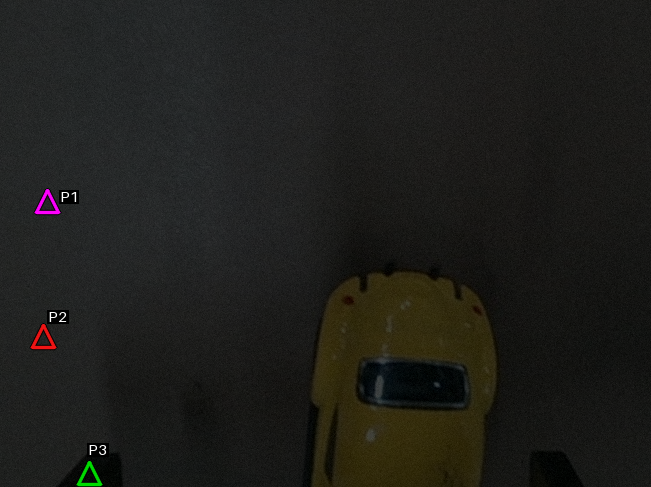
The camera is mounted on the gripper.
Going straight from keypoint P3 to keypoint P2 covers 45 mm.
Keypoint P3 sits 144 mm from the camera.
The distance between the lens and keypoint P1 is 170 mm.
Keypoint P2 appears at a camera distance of 176 mm.
